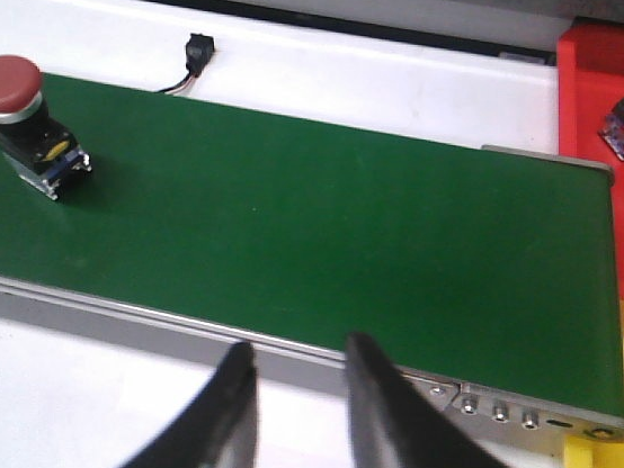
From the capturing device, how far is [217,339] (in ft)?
0.94

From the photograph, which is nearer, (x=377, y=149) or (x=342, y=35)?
(x=377, y=149)

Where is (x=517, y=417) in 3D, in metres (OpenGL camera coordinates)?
(0.099, -0.089, -0.271)

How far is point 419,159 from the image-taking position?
1.110 ft

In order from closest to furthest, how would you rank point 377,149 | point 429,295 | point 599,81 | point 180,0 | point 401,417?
point 401,417 < point 429,295 < point 377,149 < point 599,81 < point 180,0

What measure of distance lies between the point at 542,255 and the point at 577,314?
3.6cm

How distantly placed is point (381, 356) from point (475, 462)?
35 millimetres

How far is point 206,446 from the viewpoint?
7.9 cm

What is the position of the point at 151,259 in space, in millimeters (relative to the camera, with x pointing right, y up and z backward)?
(-88, -14, -301)

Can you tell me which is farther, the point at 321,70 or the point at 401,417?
the point at 321,70

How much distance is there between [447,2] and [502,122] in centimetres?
11.0

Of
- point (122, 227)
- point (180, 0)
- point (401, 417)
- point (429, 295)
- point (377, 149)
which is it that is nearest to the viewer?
point (401, 417)

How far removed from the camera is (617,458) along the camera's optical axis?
311 mm

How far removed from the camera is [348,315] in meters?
0.28

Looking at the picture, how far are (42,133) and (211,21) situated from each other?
26.1 cm

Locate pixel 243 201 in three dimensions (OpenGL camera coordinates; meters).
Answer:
(-0.040, 0.019, -0.321)

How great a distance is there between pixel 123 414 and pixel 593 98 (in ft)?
1.40

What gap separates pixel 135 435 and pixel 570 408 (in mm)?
231

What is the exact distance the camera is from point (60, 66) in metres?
0.47

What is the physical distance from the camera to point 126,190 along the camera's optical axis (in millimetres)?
325

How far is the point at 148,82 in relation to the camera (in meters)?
0.46

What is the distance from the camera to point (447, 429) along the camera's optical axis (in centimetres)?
7.8

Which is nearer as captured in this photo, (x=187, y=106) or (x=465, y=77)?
(x=187, y=106)
